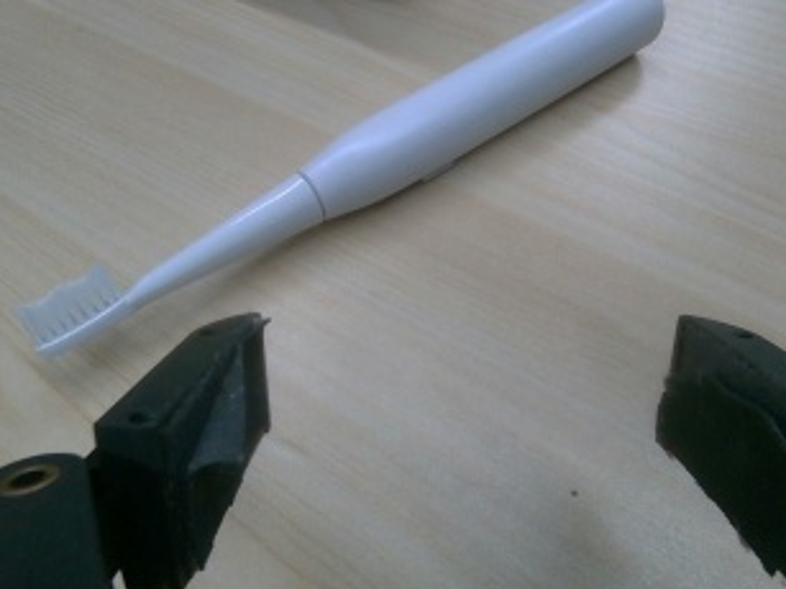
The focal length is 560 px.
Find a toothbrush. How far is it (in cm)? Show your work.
Position in the image: (410, 142)
Opposite edges: (333, 145), (366, 206)
Size in pixels = sqrt((366 - 333)^2 + (206 - 145)^2) = 69 px
Physical size ≈ 2.0 cm
Depth = focal length * physical size / size in pixels = 560 * 2.0 / 69 = 16.2 cm
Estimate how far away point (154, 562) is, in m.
0.07
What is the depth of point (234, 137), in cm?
19.7
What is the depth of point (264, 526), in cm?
12.5
